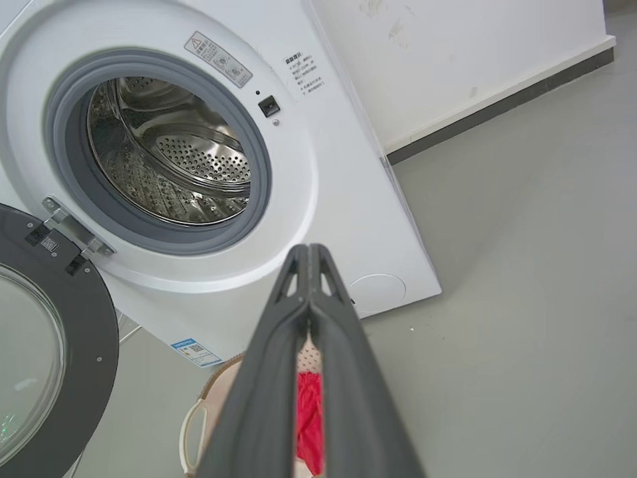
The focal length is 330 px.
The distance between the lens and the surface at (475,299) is 635 mm.
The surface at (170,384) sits 895 mm from the camera.
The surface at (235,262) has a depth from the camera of 608 mm.
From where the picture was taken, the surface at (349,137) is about 441 mm away.
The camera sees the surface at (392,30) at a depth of 869 mm.
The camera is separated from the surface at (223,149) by 862 mm.
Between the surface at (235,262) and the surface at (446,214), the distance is 538 mm.
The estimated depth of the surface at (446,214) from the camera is 833 mm.
